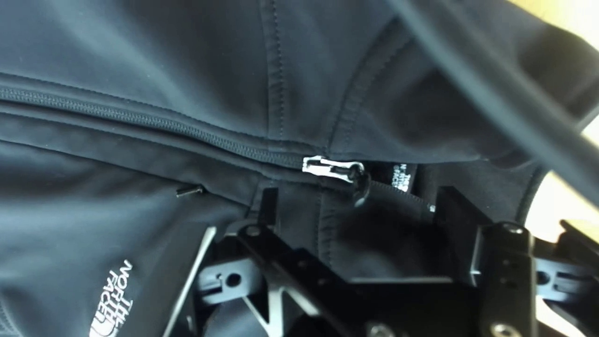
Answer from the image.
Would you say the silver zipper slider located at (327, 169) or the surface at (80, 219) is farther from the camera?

The surface at (80, 219).

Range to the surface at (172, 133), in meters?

0.185 meters.

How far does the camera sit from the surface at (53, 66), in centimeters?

17.7 centimeters.

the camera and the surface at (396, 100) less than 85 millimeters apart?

No.

